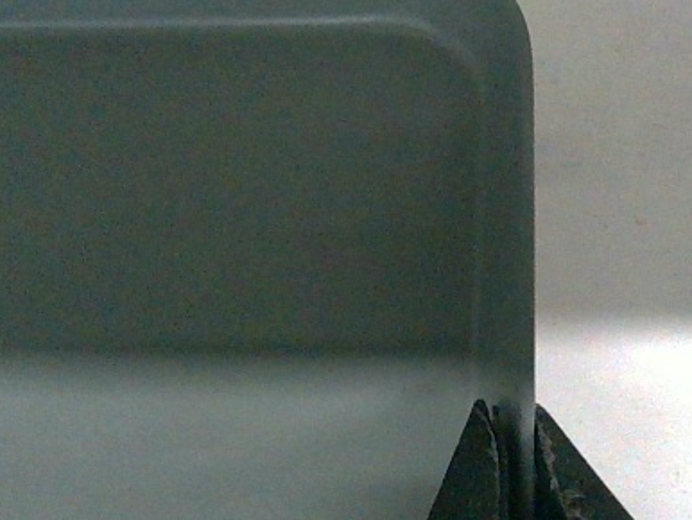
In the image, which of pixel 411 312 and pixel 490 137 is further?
pixel 490 137

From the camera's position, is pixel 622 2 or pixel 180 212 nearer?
pixel 180 212

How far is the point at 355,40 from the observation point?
17.6 centimetres

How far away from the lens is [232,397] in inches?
4.79

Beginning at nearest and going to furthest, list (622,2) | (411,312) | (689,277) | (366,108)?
1. (411,312)
2. (366,108)
3. (689,277)
4. (622,2)

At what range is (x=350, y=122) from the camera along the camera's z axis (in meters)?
0.161

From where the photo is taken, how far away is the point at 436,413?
0.446ft

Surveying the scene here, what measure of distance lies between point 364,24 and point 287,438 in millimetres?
105

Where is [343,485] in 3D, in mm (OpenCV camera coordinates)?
(0, 36, 114)

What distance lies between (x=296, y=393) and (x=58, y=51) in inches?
4.24

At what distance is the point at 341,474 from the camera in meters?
0.115

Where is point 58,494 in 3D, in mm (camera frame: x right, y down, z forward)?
(-45, 37, 118)

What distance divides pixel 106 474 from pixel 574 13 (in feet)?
0.759

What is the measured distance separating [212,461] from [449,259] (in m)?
0.069

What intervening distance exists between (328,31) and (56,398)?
0.102m

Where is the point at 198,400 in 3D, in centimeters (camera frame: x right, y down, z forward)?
(-2.4, 2.3, 12.2)

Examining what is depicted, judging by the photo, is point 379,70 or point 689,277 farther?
point 689,277

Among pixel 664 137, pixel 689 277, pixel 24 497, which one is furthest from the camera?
pixel 664 137

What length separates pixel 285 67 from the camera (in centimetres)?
16.6

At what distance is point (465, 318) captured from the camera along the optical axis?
154 mm

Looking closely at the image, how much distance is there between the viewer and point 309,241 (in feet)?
0.462

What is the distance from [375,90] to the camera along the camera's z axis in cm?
16.9

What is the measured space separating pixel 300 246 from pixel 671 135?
151 mm
